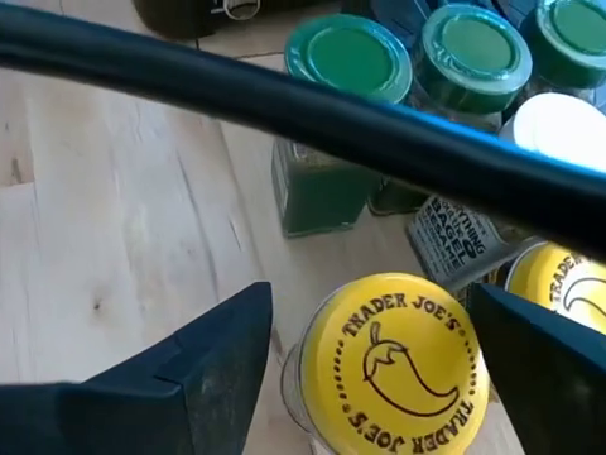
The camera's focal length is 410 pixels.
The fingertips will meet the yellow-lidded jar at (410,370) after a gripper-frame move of 0.8 centimetres to the right, 0.9 centimetres down and 1.8 centimetres back.
